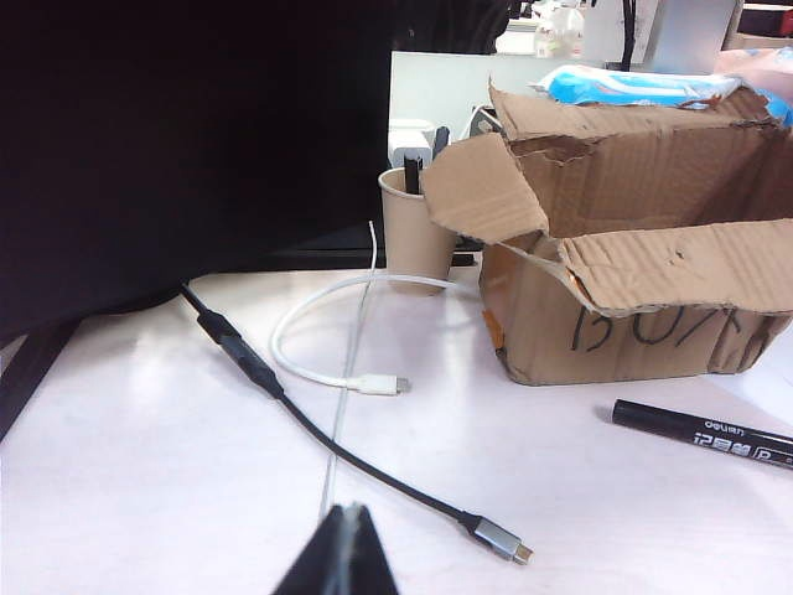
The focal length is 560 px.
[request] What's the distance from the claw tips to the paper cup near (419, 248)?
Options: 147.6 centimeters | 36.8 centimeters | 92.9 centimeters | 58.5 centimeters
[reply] 36.8 centimeters
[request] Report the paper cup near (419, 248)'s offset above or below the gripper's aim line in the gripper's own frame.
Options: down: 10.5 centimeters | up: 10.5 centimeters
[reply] down: 10.5 centimeters
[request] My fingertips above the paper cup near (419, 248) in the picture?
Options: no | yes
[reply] no
